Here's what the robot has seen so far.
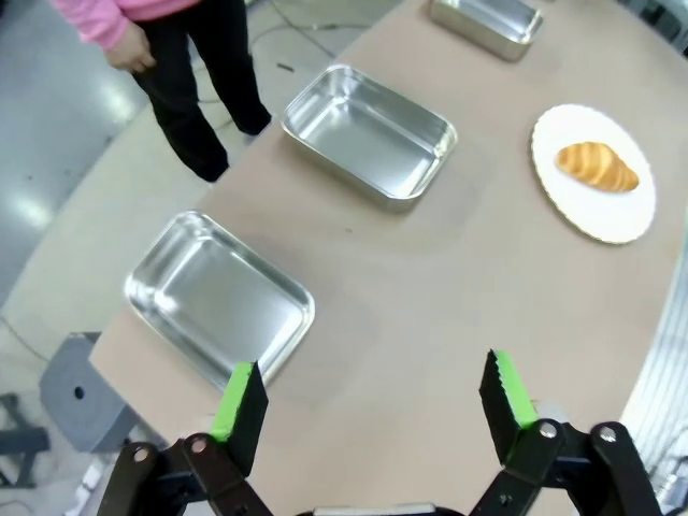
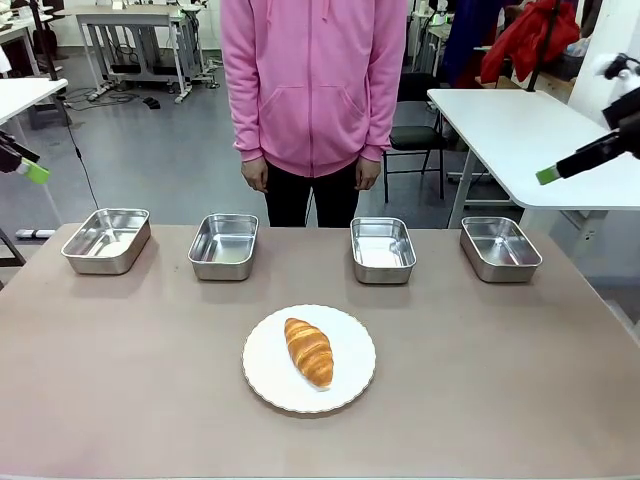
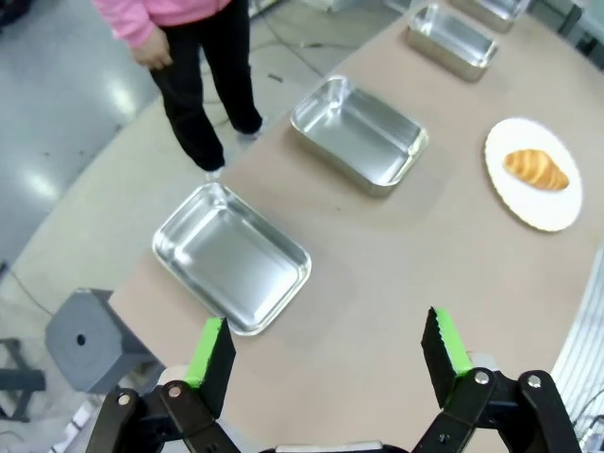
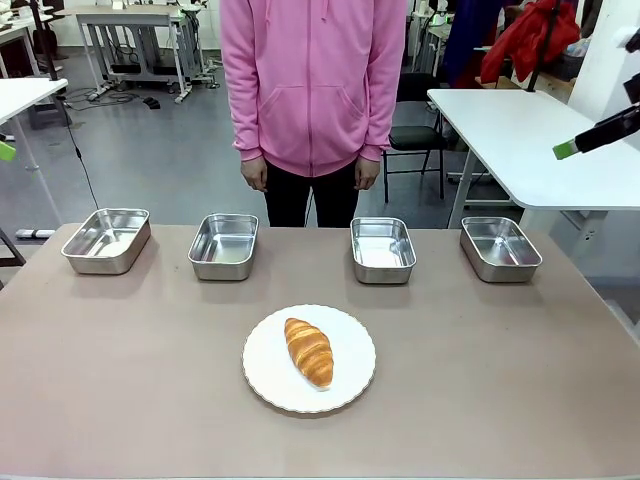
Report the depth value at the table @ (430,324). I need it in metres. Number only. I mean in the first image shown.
0.42
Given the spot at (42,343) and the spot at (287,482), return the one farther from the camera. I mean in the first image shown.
spot at (42,343)
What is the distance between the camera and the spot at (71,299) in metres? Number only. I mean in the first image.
1.35
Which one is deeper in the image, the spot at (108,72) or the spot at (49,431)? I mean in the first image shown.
spot at (108,72)
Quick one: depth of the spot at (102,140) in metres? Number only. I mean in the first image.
1.54
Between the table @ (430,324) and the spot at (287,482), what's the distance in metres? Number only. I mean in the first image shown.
0.23
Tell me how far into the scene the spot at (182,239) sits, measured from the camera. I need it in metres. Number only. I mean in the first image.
0.41
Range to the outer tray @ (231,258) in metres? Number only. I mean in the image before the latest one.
0.46
